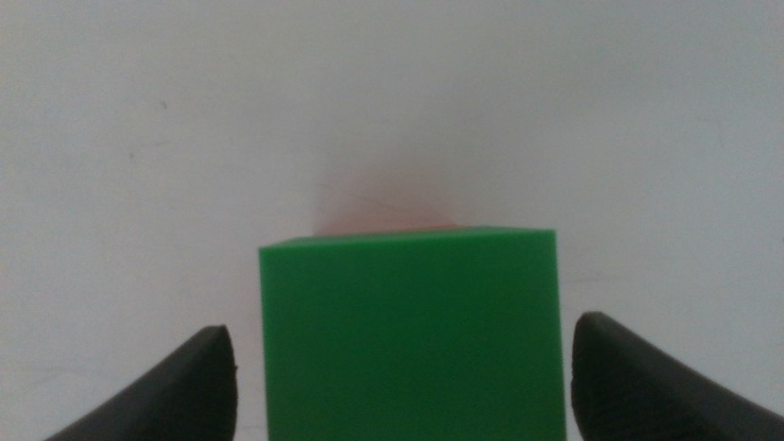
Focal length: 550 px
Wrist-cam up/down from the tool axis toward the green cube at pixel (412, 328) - Up.
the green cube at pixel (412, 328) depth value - 4 inches.
